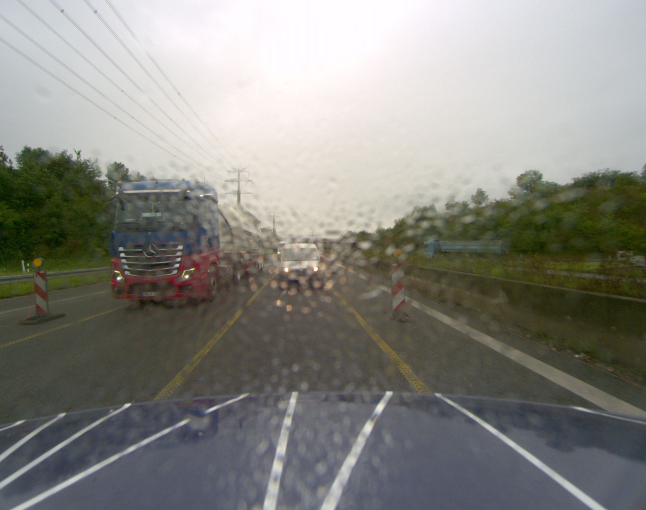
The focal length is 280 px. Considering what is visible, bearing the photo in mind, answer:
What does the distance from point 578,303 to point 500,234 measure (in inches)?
2399

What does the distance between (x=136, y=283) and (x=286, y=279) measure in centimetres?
480

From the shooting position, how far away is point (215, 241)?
8569 millimetres

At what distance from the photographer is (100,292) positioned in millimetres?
11172

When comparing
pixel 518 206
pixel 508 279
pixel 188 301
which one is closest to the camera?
pixel 508 279

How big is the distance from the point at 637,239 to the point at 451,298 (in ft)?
199

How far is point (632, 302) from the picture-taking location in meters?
4.15

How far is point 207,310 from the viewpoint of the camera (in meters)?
7.67

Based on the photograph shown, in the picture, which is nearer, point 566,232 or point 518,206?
point 566,232

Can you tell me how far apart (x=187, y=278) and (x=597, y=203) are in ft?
237

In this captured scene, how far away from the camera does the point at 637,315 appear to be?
12.2 feet

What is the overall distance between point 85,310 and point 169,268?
3.45 metres

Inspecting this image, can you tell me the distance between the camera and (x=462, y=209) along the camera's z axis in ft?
272

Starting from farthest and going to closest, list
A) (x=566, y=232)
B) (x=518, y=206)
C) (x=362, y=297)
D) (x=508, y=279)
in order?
(x=518, y=206) > (x=566, y=232) > (x=362, y=297) > (x=508, y=279)

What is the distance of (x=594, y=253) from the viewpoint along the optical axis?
157 ft

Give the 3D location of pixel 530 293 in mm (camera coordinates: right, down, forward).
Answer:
(3550, 661, 5270)

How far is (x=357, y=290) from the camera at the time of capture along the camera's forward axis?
1080cm

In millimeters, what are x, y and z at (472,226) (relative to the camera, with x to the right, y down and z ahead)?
(32165, -6212, 65069)

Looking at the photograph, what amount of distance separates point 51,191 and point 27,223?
4930 millimetres

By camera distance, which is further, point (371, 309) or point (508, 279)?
point (371, 309)

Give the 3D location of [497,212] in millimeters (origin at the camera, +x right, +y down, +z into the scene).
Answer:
(33500, -8283, 58340)

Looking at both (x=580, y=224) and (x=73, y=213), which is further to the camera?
(x=580, y=224)

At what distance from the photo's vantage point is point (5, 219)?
2458 centimetres
